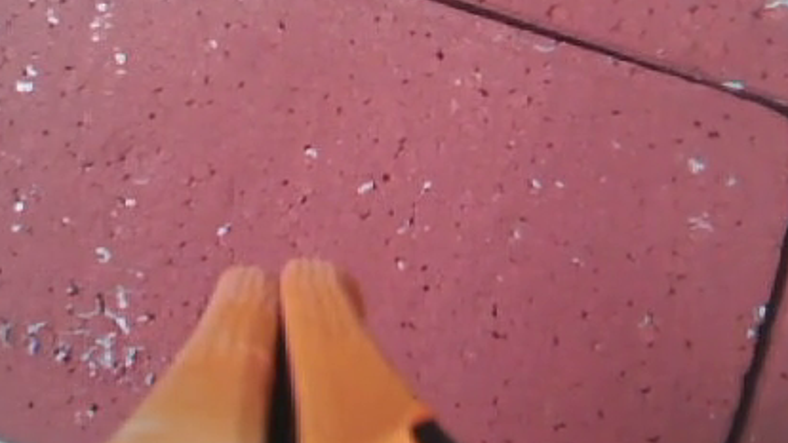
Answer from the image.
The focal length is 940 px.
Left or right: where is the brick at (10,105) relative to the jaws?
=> left
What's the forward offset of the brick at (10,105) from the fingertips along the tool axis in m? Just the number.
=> 0.095
